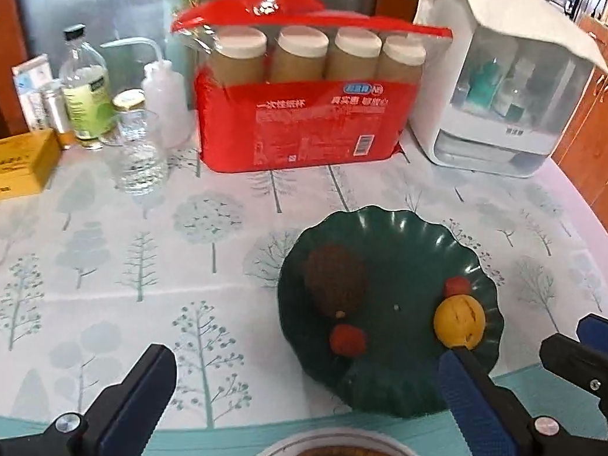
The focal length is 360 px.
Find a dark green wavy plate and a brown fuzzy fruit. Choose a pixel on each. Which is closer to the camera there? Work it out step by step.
Dark green wavy plate: pixel (416, 242), depth ≈ 40.9 cm
Brown fuzzy fruit: pixel (335, 277), depth ≈ 32.0 cm
Compare the depths: 32.0 < 40.9
Answer: brown fuzzy fruit
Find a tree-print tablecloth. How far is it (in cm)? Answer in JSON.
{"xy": [101, 277], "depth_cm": 35.1}
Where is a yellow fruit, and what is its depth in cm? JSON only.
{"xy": [460, 321], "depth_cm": 30.8}
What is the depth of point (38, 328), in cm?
30.3
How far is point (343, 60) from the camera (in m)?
0.365
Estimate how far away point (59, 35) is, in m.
0.410
